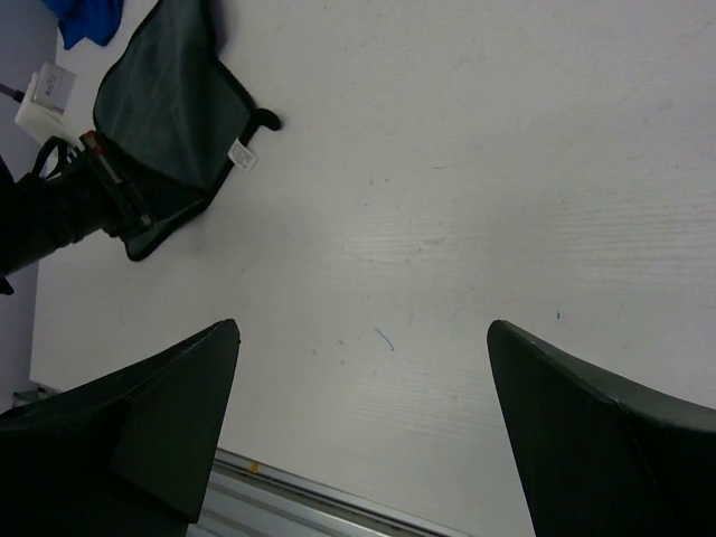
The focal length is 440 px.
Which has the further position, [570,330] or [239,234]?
[239,234]

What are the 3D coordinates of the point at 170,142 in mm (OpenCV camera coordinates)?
(-239, -162, 532)

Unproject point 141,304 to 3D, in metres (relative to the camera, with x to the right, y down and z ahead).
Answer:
(-0.283, 0.037, 0.549)

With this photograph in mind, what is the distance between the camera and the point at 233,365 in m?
0.141

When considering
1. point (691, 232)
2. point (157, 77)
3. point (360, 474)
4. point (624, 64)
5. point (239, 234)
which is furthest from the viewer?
point (157, 77)

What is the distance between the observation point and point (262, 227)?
1.453 feet

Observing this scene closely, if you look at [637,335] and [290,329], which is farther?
[290,329]

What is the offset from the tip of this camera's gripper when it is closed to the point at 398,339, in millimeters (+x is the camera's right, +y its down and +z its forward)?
(27, 34, 207)

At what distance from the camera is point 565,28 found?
0.982ft

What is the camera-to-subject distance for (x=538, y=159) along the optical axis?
0.305 m

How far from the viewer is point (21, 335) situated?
711mm

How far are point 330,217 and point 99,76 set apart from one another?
0.495m

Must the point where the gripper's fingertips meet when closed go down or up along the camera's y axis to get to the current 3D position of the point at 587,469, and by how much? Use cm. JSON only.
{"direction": "down", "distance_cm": 1.9}

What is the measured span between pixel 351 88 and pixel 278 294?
20.3 centimetres

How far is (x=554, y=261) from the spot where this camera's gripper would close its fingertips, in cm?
19.7

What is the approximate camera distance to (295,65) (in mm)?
430

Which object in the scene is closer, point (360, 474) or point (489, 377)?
point (489, 377)

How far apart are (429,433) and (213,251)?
0.981ft

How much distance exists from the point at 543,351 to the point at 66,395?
10.4 centimetres

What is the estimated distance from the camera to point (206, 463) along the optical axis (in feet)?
0.385

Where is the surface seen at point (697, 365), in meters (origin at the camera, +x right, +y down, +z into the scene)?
(0.192, 0.052, 0.252)

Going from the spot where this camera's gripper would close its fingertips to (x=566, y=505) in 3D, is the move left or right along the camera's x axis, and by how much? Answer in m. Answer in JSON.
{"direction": "right", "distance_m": 0.043}

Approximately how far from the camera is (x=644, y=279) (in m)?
0.268

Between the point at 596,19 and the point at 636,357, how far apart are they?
22.2 centimetres

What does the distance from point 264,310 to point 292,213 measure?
100mm

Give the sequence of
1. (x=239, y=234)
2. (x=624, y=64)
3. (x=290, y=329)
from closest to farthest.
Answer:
1. (x=624, y=64)
2. (x=290, y=329)
3. (x=239, y=234)

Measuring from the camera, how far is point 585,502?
0.083 metres
